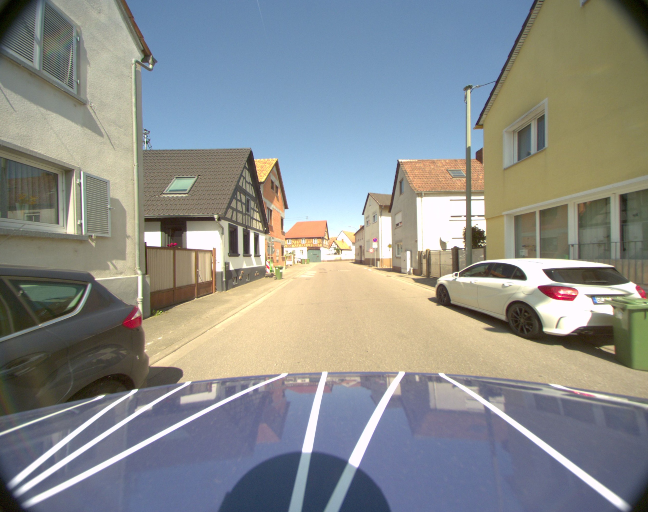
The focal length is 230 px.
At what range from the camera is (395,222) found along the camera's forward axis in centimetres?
2149

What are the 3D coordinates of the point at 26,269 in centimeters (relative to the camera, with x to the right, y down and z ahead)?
(-468, 17, 356)

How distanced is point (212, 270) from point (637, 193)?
40.7 feet

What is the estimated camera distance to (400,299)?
8360 millimetres

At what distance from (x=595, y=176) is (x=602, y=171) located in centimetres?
14

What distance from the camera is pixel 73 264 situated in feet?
13.8

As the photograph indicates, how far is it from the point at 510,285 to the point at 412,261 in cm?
1288

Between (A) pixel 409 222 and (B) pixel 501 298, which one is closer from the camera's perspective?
(B) pixel 501 298

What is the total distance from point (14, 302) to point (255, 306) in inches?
262

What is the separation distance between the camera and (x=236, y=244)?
38.1ft

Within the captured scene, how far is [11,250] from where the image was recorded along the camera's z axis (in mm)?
3404

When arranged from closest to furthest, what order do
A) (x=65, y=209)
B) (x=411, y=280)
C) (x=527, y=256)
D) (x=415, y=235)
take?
1. (x=65, y=209)
2. (x=527, y=256)
3. (x=411, y=280)
4. (x=415, y=235)

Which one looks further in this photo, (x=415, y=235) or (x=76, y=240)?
(x=415, y=235)

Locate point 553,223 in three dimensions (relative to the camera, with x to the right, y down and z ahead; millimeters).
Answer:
(6574, -1020, 6554)

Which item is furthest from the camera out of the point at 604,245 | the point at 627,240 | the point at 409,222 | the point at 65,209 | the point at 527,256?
the point at 409,222

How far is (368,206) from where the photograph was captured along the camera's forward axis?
110ft

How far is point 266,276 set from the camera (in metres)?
16.1

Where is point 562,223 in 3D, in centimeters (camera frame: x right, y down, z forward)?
(655, -97, 630)

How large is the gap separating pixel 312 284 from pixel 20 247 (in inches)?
423

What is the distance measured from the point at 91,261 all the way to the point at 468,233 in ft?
38.6

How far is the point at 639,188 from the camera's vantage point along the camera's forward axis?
172 inches

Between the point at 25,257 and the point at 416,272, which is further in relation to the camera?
the point at 416,272

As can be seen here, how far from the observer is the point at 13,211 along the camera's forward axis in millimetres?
3695
